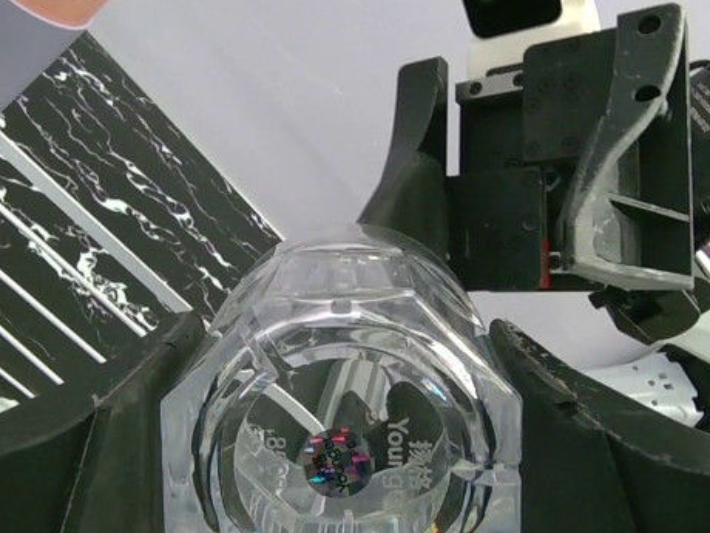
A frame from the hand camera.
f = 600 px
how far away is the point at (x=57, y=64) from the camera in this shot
57.6 cm from the camera.
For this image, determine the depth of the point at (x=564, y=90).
23.8 cm.
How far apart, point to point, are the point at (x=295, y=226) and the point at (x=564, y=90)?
My estimate is 58.3 cm.
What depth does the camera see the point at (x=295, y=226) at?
Roughly 79.7 cm from the viewpoint.
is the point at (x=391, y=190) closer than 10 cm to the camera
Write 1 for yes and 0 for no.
0
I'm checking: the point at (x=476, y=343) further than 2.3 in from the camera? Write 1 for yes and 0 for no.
1
